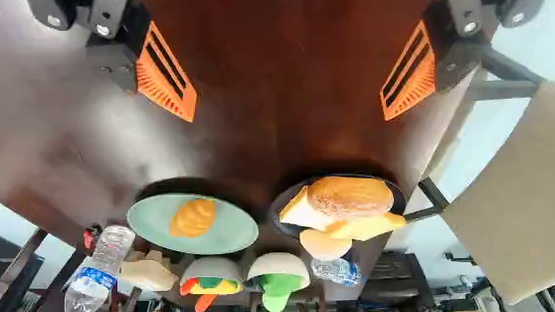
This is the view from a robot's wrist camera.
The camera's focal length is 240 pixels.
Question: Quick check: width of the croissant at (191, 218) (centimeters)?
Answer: 8 cm

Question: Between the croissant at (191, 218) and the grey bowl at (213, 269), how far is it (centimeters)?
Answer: 24 cm

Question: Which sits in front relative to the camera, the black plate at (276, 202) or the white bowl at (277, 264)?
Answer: the black plate

